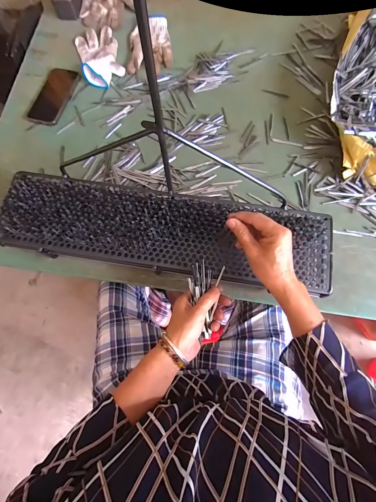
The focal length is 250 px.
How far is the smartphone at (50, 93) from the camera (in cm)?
59.6
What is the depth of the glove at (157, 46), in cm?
63.0
